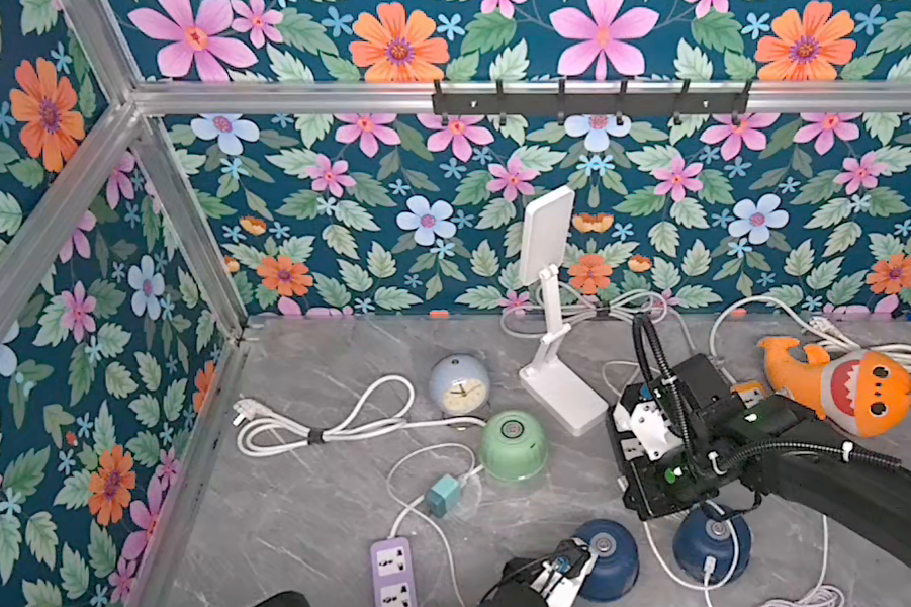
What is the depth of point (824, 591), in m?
0.909
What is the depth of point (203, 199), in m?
1.089
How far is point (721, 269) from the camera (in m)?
1.197
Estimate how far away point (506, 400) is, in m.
1.130
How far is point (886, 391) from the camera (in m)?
1.023
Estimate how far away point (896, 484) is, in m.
0.552
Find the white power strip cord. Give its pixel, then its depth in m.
(826, 332), 1.179 m
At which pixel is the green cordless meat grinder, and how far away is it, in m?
(514, 443), 0.944 m
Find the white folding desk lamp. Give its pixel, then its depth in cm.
(546, 224), 86.7 cm
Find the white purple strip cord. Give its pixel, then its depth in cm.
(384, 406), 111.6 cm
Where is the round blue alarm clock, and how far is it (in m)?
(459, 383), 1.041 m
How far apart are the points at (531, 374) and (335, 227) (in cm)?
37.3
